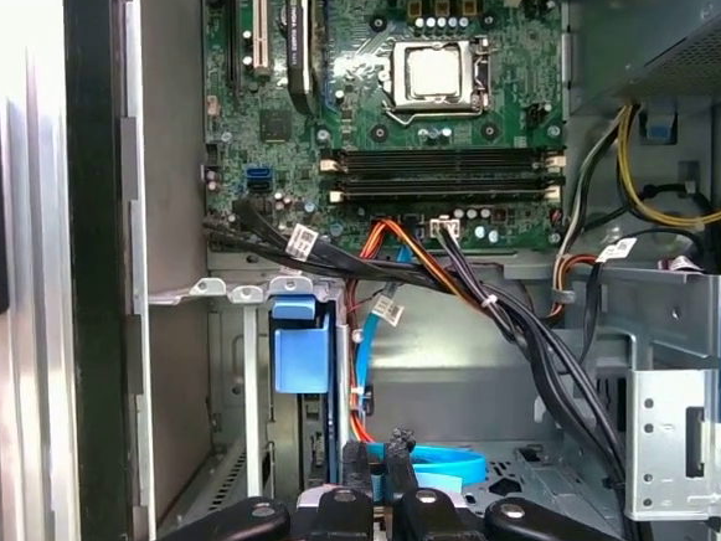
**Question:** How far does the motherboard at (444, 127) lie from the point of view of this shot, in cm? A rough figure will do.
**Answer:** 33 cm

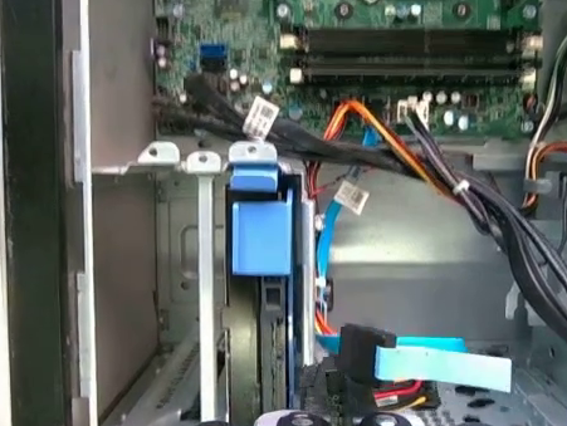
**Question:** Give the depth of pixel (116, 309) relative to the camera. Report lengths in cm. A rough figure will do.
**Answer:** 26 cm

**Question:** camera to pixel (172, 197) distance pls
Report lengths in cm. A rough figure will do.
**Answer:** 34 cm

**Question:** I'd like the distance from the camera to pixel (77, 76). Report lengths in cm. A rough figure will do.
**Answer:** 17 cm

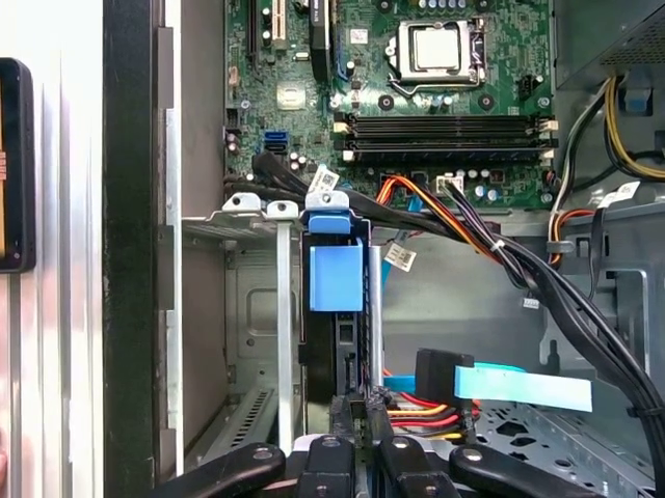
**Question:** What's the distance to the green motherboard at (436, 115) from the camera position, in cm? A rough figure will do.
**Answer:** 30 cm

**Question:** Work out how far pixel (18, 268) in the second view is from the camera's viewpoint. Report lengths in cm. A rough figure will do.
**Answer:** 17 cm

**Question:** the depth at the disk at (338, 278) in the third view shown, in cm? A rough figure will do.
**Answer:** 16 cm

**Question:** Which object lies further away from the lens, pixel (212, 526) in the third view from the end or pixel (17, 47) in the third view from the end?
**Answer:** Pixel (17, 47) in the third view from the end

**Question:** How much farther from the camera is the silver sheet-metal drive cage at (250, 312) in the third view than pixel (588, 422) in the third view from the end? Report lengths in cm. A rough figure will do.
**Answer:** 8 cm

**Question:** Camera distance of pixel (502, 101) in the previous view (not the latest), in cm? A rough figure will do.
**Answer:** 31 cm

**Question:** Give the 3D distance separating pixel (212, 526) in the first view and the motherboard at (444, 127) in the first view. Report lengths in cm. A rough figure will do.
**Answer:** 29 cm

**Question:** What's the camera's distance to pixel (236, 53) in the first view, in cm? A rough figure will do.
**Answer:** 33 cm

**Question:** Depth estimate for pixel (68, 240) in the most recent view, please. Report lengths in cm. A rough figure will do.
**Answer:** 32 cm

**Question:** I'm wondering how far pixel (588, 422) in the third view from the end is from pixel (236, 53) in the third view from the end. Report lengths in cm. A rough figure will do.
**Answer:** 31 cm

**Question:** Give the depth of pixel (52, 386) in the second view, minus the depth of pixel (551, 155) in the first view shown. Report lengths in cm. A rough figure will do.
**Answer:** -15 cm

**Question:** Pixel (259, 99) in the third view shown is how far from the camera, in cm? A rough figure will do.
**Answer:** 31 cm

